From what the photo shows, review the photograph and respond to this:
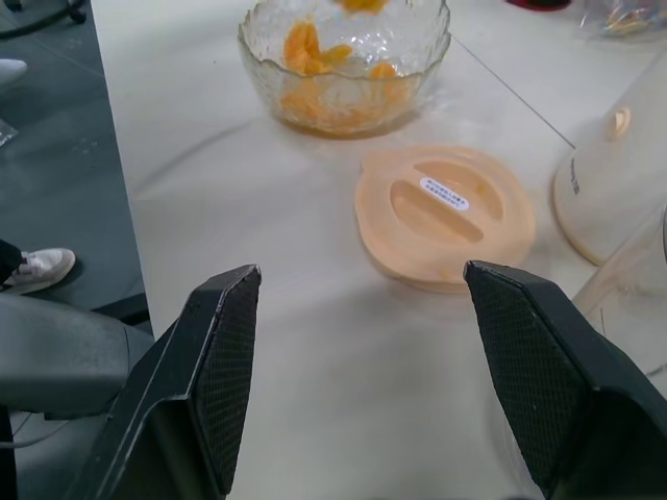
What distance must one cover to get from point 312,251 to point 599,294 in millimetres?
183

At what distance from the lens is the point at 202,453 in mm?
63

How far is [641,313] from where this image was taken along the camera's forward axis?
0.352ft

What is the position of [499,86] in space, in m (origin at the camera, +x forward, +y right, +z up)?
(0.409, 0.171, 0.164)

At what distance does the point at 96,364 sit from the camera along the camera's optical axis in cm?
37.2

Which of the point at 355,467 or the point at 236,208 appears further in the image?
the point at 236,208

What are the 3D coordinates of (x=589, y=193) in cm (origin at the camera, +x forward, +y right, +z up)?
(28.0, 17.9, 3.9)

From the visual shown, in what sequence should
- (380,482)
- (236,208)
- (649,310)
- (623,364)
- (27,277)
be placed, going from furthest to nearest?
1. (27,277)
2. (236,208)
3. (380,482)
4. (649,310)
5. (623,364)

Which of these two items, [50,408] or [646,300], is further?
[50,408]

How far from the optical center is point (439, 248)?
0.875 feet

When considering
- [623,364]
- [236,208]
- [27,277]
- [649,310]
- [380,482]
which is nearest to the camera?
[623,364]

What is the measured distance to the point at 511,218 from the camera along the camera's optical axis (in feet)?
0.922

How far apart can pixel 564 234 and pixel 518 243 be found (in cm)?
6.4

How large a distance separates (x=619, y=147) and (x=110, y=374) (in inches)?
17.55

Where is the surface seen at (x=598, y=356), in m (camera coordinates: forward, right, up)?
(0.061, 0.040, -0.016)

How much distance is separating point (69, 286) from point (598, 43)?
1185 mm

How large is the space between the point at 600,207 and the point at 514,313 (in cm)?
24.6

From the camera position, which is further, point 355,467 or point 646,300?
point 355,467

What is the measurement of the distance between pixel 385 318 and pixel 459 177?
0.119m

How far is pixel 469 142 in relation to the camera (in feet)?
1.179

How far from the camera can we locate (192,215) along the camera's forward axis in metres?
0.301

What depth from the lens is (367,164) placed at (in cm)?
30.6

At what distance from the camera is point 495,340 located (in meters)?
0.087
